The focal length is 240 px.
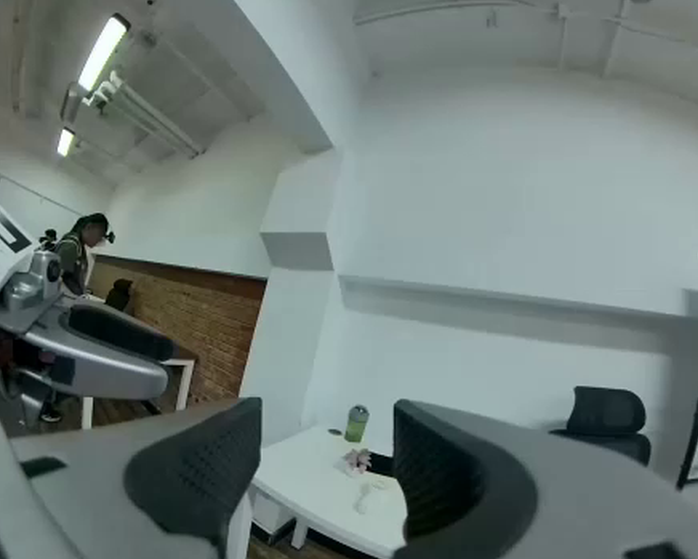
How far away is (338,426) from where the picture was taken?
1.09 meters

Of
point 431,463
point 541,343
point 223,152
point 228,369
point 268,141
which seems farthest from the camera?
point 223,152

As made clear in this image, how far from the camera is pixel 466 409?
36.77 inches

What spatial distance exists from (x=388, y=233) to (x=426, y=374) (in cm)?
67.8

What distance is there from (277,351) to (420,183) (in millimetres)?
1098

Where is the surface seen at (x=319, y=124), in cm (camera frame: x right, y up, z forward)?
(-13.9, 77.1, 107.3)

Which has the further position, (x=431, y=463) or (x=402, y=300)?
(x=402, y=300)

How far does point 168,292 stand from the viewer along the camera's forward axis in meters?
1.96

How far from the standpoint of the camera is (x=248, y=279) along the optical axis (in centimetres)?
161.8

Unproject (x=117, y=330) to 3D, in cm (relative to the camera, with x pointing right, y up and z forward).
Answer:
(-20.8, -4.6, 16.2)

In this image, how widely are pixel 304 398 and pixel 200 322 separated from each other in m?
1.19

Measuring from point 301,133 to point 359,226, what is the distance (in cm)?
58.8

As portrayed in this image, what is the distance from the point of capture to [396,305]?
1.18 meters

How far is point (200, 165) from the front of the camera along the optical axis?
2.17m

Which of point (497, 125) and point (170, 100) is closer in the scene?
point (497, 125)

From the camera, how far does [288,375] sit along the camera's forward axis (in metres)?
1.07

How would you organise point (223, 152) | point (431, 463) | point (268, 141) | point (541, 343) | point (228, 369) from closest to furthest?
point (431, 463) → point (541, 343) → point (228, 369) → point (268, 141) → point (223, 152)

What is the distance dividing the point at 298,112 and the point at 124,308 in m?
2.73

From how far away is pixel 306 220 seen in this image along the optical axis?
3.622 ft

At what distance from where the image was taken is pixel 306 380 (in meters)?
1.03

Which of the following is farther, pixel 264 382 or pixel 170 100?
pixel 170 100

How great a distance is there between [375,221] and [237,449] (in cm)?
116.8

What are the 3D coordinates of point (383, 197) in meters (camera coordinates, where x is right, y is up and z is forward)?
(0.178, 0.417, 1.198)
